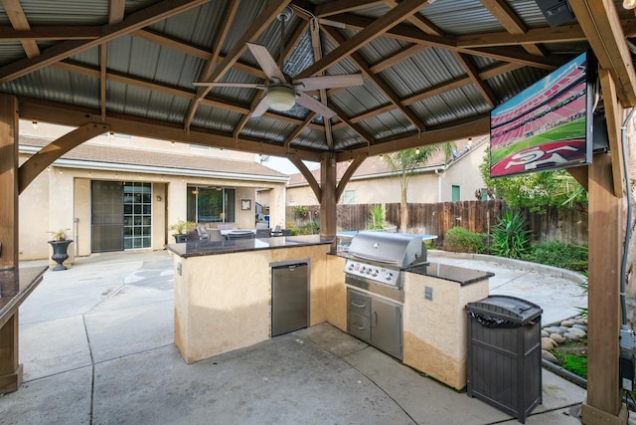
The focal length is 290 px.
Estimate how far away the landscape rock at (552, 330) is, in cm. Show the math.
Edges: (542, 331), (565, 328)
True size ≈ 34.1 cm
Size in pixels = √((565 - 542)² + (331 - 328)²) = 23 px
Distance = focal length · true size / size in pixels = 290 · 34.1 / 23 = 430.0 cm
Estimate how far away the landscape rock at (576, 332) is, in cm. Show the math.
Edges: (567, 329), (585, 335)
True size ≈ 26.7 cm
Size in pixels = √((585 - 567)² + (335 - 329)²) = 19 px
Distance = focal length · true size / size in pixels = 290 · 26.7 / 19 = 407.5 cm
